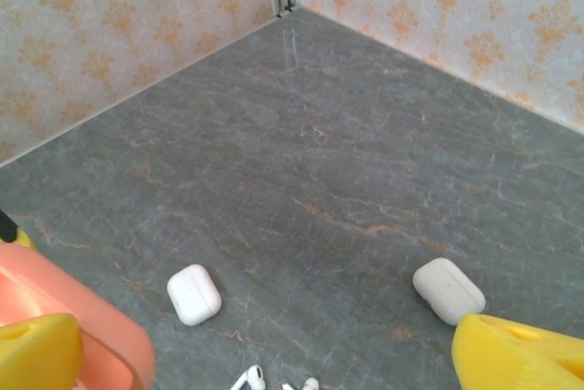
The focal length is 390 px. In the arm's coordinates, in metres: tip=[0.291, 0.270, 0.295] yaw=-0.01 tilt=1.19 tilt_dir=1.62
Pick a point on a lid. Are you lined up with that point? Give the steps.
Lid: at (113, 331)
Going straight down, the gripper lands: below the image
Error right in the image: about -0.038 m
Error up in the image: about 0.001 m
Image right, in the arm's axes = (cos(yaw), sin(yaw)) = (cos(-0.01), sin(-0.01)) = (1.000, -0.010)
Image up, in the arm's axes = (-sin(yaw), cos(yaw)) = (0.010, 1.000)
Move = error right * image right + error up * image up = -0.038 * (1.000, -0.010) + 0.001 * (0.010, 1.000) = (-0.038, 0.001) m
Goal = tip + move = (0.291, 0.270) + (-0.038, 0.001) = (0.253, 0.271) m
Distance to move = sqrt((-0.038)^2 + 0.001^2) = 0.038 m
Lined up (within 0.02 m)? 0.038 >= 0.02, so no
